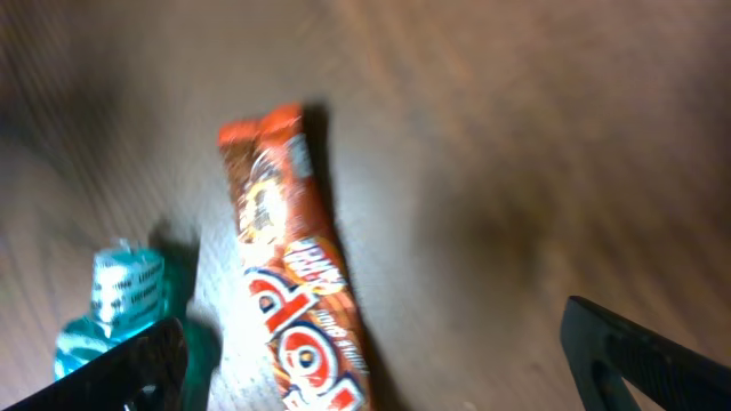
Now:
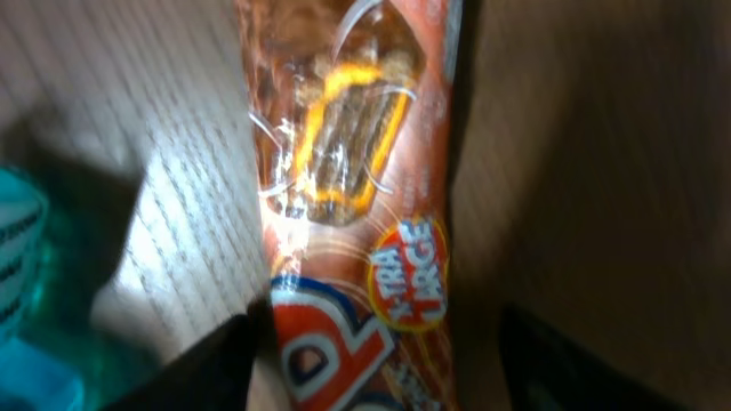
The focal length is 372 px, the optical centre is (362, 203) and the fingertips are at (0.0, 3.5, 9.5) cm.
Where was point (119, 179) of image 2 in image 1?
[191, 248]
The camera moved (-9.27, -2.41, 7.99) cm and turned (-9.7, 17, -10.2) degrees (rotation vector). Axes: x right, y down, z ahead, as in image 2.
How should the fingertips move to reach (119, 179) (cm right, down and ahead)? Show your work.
Same point in image 1: (191, 248)
Lens distortion: small
Without the rotation = (191, 248) rotated by (9.7, -17, 10.2) degrees = (30, 138)
Disparity in x = 30 - 119 = -89 px
Pixels from centre = 30 - 362 = -332 px
Depth = (focal length * move right - pixels from centre * move ahead) / disparity = (372 * (-9.27) - (-332) * 7.99) / (-89) = (-3448.44 - (-2652.68)) / (-89) = -795.76 / (-89) = 8.9 cm
Right of the camera = (x - centre x) * depth / focal length = (119 - 362) * 8.9 / 372 = -5.8 cm
Down from the camera = (y - centre y) * depth / focal length = (179 - 203) * 8.9 / 372 = -0.6 cm
Offset = (right, down, depth) - fingertips = (-5.8, -0.6, 8.9) - (0.0, 3.5, 9.5) = (-5.8, -4.1, -0.6) cm
Would the fingertips close on that exact spot? no
